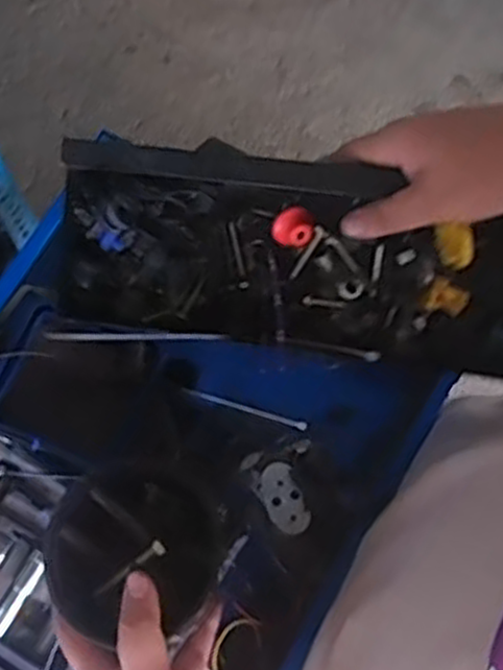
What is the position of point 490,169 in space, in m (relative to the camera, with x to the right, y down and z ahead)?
(0.124, -0.088, 0.428)

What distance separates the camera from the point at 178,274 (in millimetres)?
522

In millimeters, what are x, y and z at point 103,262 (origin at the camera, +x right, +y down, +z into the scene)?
(-99, -48, 515)

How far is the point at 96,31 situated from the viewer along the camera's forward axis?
1.420 m

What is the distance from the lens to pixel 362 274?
0.495 meters

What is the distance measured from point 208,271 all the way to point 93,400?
150mm

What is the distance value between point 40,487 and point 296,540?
198 millimetres

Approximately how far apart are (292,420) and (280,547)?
0.313ft

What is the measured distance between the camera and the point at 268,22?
4.969 ft

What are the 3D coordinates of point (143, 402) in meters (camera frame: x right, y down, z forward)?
(-0.084, 0.051, 0.604)

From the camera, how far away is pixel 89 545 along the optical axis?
0.460 metres

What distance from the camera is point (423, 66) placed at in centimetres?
143.4

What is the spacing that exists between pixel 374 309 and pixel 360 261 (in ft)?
0.104

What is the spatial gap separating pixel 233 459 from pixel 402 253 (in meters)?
0.225

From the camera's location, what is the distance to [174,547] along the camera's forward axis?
0.474 m

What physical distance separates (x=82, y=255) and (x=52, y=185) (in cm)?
98.7

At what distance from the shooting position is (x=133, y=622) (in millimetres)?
412

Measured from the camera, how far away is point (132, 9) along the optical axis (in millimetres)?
1431
